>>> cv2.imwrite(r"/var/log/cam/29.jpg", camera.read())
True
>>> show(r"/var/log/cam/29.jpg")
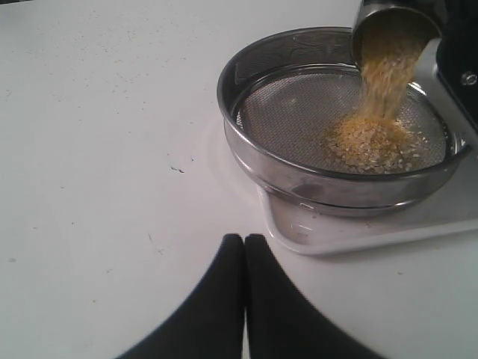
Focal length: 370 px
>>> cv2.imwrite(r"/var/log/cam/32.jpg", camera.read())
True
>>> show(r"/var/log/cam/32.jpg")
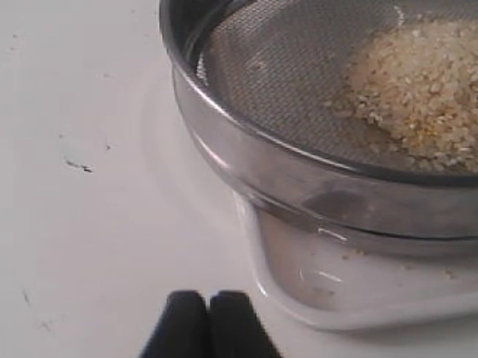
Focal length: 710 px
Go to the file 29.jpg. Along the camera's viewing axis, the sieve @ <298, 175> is 248mm out.
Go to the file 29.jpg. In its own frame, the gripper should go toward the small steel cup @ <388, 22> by 102mm right and 72mm up.
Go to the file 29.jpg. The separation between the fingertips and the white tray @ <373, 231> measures 177mm.
